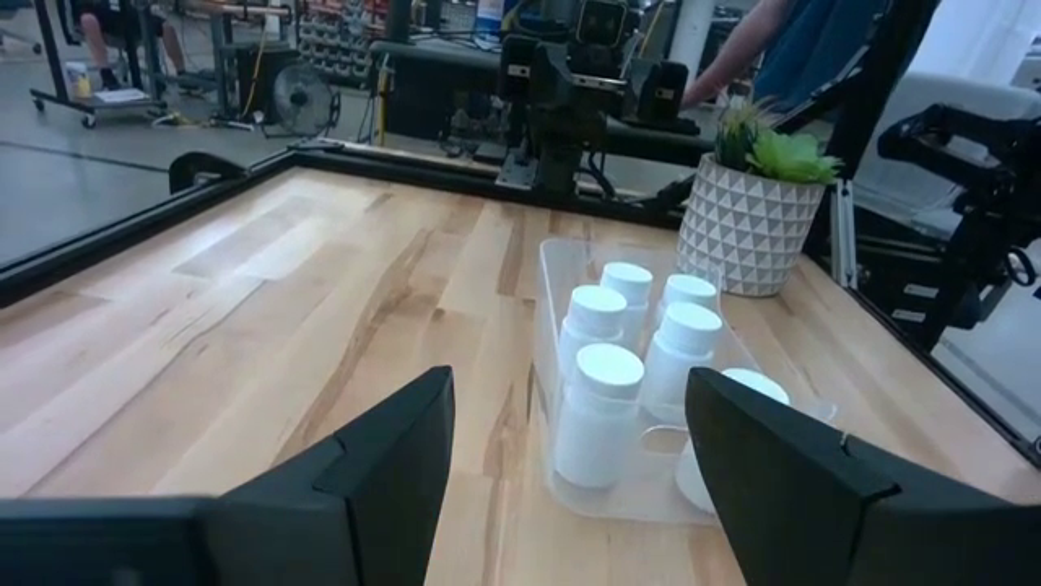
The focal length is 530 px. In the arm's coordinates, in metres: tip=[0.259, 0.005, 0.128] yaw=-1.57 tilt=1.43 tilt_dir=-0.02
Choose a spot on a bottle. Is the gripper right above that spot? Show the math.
Bottle: pixel (627, 277)
Where the gripper would land: below the image
Gap right in the image ~ 0.077 m
Gap up in the image ~ 0.258 m
Image right, in the arm's axes = (cos(yaw), sin(yaw)) = (cos(-1.57), sin(-1.57)) = (0.001, -1.000)
Image up, in the arm's axes = (-sin(yaw), cos(yaw)) = (1.000, 0.001)
Move = gap right * image right + gap up * image up = 0.077 * (0.001, -1.000) + 0.258 * (1.000, 0.001) = (0.258, -0.077) m
New position = tip + move = (0.259, 0.005) + (0.258, -0.077) = (0.517, -0.072) m
Length of the move = sqrt(0.258**2 + (-0.077)**2) = 0.269 m
Lined up (within 0.02 m)? 0.269 >= 0.02, so no
